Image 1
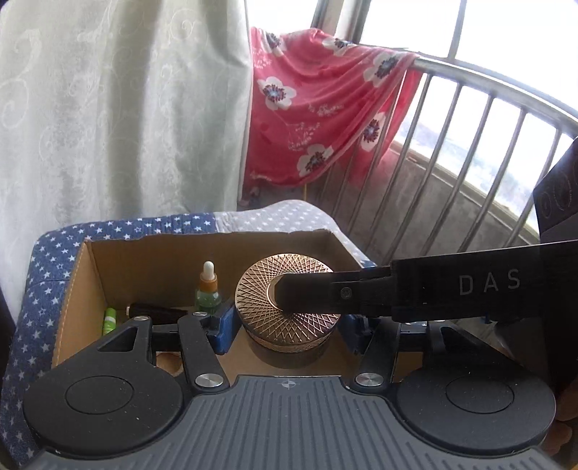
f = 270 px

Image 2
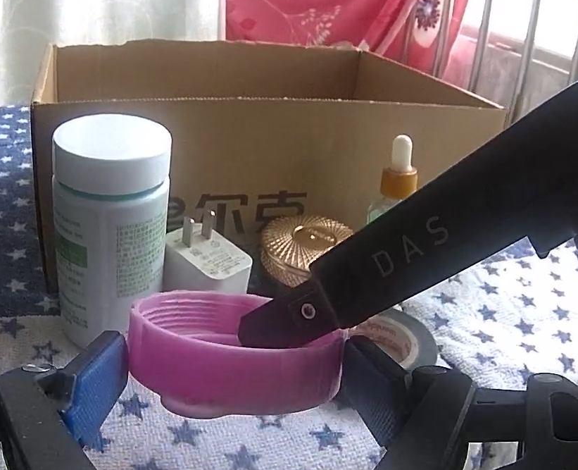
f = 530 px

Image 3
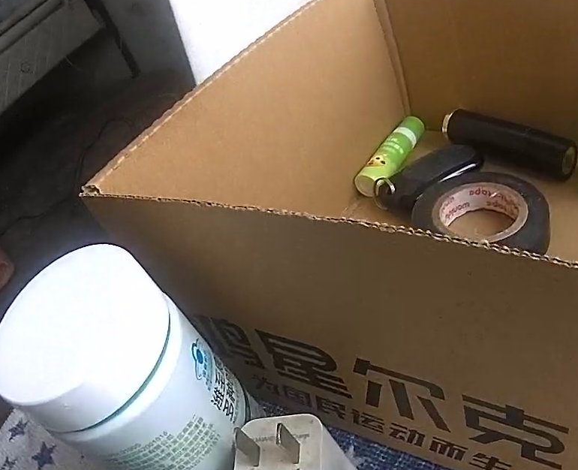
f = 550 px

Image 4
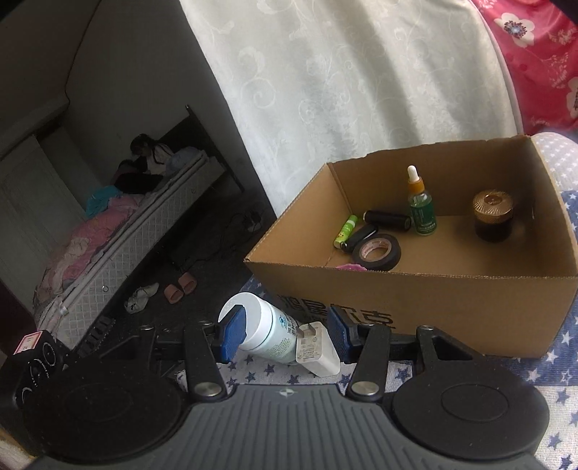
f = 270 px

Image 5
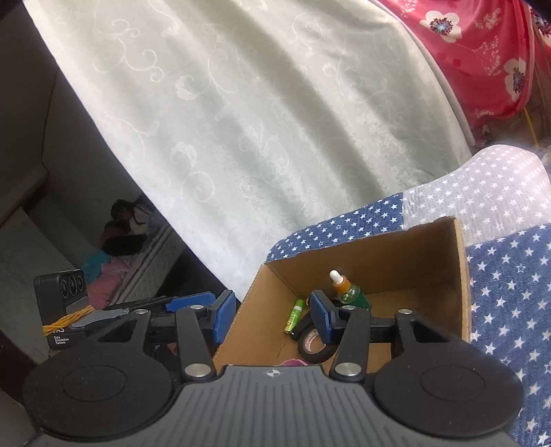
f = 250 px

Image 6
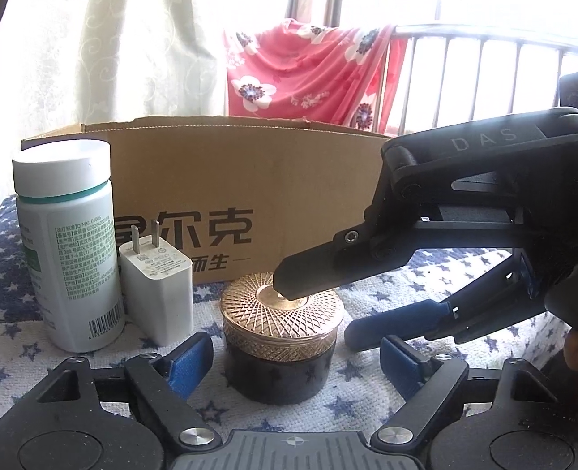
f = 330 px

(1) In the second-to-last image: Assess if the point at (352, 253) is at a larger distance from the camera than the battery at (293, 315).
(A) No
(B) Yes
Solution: A
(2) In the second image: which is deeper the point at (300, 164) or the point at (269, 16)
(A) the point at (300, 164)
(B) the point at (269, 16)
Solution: B
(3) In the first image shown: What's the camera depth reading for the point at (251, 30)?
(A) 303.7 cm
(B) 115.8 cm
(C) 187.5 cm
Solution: B
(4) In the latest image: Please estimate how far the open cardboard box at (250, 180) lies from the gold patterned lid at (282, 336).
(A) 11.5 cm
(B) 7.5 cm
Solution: A
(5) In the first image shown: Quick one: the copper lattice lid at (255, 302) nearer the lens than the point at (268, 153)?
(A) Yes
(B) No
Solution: A
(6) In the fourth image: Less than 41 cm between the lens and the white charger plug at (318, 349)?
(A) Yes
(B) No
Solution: A
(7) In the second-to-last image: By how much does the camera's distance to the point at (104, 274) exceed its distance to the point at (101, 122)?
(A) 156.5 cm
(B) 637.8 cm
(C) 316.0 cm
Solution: A
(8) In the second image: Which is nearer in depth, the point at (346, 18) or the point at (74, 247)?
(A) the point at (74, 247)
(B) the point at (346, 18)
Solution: A
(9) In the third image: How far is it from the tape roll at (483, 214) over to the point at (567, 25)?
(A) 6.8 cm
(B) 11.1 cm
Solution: B
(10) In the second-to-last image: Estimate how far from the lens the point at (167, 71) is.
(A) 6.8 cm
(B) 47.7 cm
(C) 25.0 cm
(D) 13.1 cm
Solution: B
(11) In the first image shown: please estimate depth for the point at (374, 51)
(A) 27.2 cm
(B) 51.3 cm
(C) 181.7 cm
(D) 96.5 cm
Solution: D
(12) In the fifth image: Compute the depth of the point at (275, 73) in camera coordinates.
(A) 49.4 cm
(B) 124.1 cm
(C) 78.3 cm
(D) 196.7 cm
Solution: C
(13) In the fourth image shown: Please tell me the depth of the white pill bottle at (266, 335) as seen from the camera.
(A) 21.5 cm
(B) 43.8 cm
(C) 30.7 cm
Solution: A
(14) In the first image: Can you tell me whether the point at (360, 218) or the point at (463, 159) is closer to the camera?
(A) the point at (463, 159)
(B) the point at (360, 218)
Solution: A
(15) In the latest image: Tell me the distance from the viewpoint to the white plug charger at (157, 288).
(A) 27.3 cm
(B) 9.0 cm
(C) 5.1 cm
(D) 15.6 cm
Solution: D
